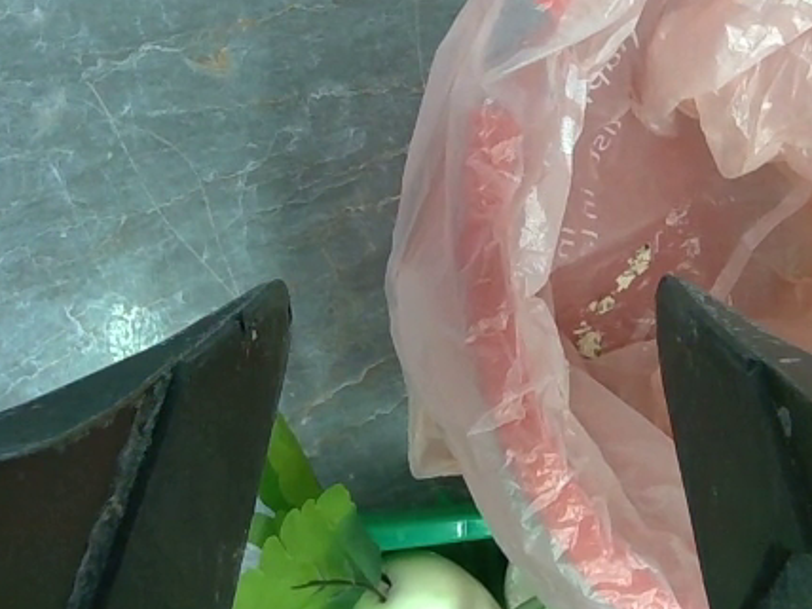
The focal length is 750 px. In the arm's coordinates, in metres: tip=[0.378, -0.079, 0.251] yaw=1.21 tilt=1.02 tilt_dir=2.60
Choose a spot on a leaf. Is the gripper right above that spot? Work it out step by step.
Leaf: at (289, 484)
Spot straight below the gripper: (443, 299)
Gap right in the image ≈ -0.027 m
Gap up in the image ≈ -0.067 m
Image right, in the arm's axes = (cos(yaw), sin(yaw)) = (cos(1.21), sin(1.21)) = (0.353, 0.936)
Image up, in the arm's axes = (-sin(yaw), cos(yaw)) = (-0.936, 0.353)
Move = gap right × image right + gap up × image up = -0.027 × (0.353, 0.936) + (-0.067) × (-0.936, 0.353) = (0.053, -0.049) m
Target = tip + move = (0.378, -0.079) + (0.053, -0.049) = (0.431, -0.128) m
Length of the move = √(0.053² + (-0.049)²) = 0.072 m
Lined up (within 0.02 m)? 0.072 ≥ 0.02, so no
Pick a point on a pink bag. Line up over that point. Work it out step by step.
Pink bag: at (765, 69)
Spot straight below the gripper: (443, 299)
Gap right in the image ≈ 0.122 m
Gap up in the image ≈ 0.077 m
Image right, in the arm's axes = (cos(yaw), sin(yaw)) = (cos(1.21), sin(1.21)) = (0.353, 0.936)
Image up, in the arm's axes = (-sin(yaw), cos(yaw)) = (-0.936, 0.353)
Move = gap right × image right + gap up × image up = 0.122 × (0.353, 0.936) + 0.077 × (-0.936, 0.353) = (-0.029, 0.141) m
Target = tip + move = (0.378, -0.079) + (-0.029, 0.141) = (0.349, 0.062) m
Length of the move = √((-0.029)² + 0.141²) = 0.144 m
Lined up already (within 0.02 m)? 0.144 ≥ 0.02, so no
